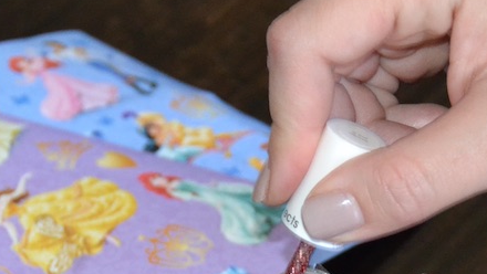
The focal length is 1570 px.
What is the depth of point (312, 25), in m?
0.363
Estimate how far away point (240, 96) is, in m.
0.484
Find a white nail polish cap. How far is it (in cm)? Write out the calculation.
Pixel: (325, 162)
Opposite edges: (292, 231), (355, 123)
Apparent size = sqrt((355 - 292)**2 + (231 - 123)**2) = 125 px
Real size ~ 2.8 cm
Depth = focal length * real size / apparent size = 1570 * 2.8 / 125 = 35.2 cm
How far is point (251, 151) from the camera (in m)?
0.476
